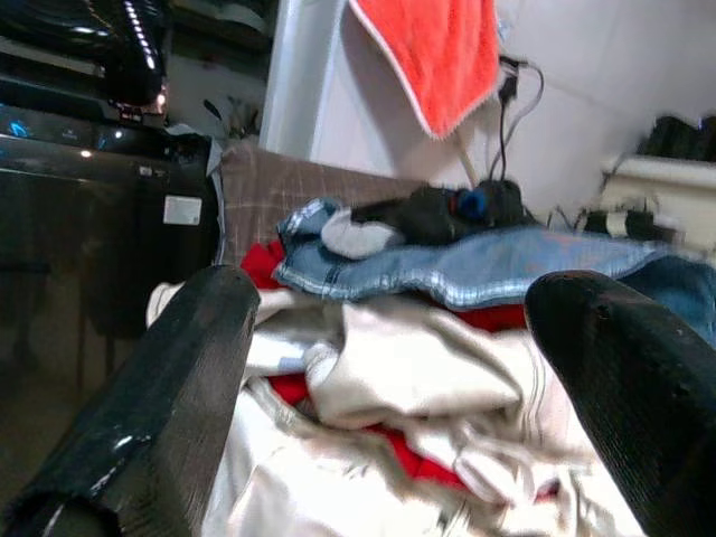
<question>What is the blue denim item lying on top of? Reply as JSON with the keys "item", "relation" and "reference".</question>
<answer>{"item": "blue denim item", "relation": "on top of", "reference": "pile of white and red fabric"}</answer>
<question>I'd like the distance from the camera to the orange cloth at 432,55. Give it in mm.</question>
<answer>618 mm</answer>
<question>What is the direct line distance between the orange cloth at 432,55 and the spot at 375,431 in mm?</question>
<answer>516 mm</answer>
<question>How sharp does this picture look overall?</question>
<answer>Somewhat blurry and grainy</answer>
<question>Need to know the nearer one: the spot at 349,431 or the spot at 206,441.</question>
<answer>The spot at 206,441</answer>
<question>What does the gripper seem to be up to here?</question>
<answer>It seems to be reaching toward a heap of laundry, perhaps to pick up a piece.</answer>
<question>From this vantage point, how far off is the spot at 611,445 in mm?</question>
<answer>78 mm</answer>
